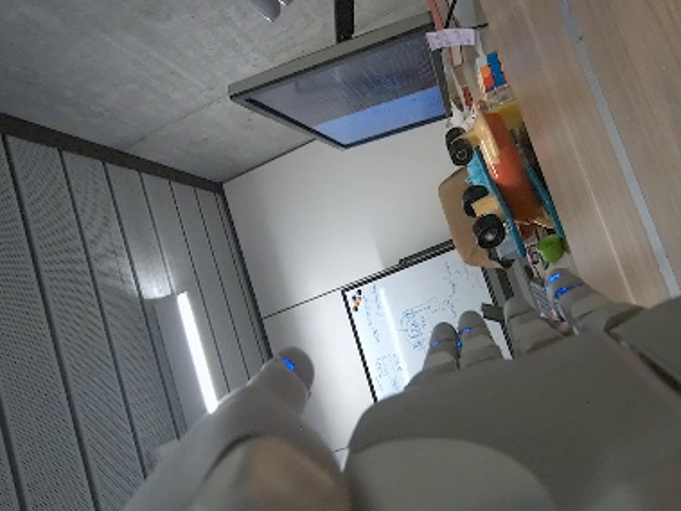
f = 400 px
### Give the 3D distance separating point (421, 153) and point (252, 114).
(1) 168 centimeters
(2) 51 centimeters
(3) 93 centimeters
(4) 304 centimeters
(3)

### At what distance from the camera does point (421, 153) appear?
(1) 484 centimeters
(2) 226 centimeters
(3) 1036 centimeters
(2)

### Point (202, 132) is how far from the camera?
(1) 212 centimeters
(2) 104 centimeters
(1)

### what depth is point (408, 146) at
(1) 387 centimeters
(2) 229 centimeters
(2)

### Would point (252, 114) be more than 160 centimeters from the camera in this shot?
(1) Yes
(2) No
(1)

### Could you estimate how far point (6, 166) is from the camera?
(1) 314 centimeters
(2) 628 centimeters
(3) 157 centimeters
(4) 1254 centimeters
(3)

### If I'm looking through this camera, how far away is point (304, 0)?
(1) 150 centimeters
(2) 75 centimeters
(1)

### Is point (194, 259) less than 460 centimeters out from the lens?
(1) No
(2) Yes
(2)

